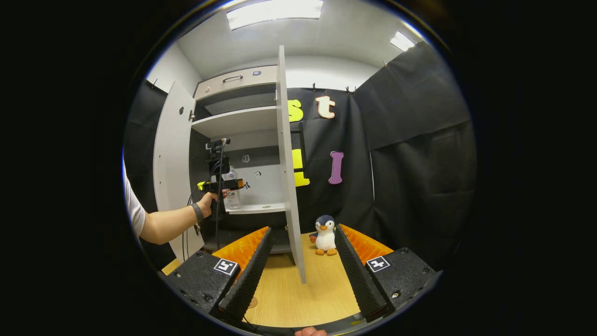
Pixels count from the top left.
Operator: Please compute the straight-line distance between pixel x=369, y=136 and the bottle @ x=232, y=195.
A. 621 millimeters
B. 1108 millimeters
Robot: B
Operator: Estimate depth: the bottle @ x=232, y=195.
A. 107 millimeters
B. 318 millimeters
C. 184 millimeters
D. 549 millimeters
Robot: D
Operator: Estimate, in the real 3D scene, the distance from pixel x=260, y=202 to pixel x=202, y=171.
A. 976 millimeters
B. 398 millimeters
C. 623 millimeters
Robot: B
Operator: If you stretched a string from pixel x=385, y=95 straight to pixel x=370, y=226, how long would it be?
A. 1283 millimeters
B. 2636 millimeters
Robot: A
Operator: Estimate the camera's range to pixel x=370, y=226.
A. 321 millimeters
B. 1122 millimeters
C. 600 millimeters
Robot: B
